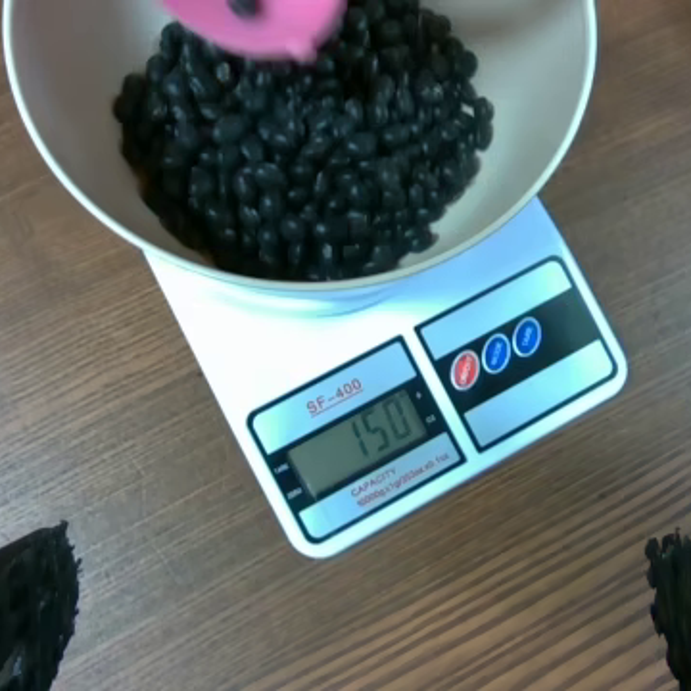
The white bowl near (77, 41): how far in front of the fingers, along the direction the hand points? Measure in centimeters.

Roughly 15.2 centimeters.

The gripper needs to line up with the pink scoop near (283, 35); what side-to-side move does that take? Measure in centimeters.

2.8 centimeters left.

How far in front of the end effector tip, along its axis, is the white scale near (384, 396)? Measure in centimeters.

Roughly 13.8 centimeters.

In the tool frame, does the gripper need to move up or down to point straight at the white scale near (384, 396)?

Down.

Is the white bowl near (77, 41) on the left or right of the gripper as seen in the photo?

Left.

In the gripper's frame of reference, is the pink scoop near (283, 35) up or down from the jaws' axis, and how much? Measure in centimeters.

7.4 centimeters up.

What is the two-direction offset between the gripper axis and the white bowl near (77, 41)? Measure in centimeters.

9.8 centimeters left and 7.3 centimeters up.

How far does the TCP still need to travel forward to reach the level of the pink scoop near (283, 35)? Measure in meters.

Roughly 0.128 meters.

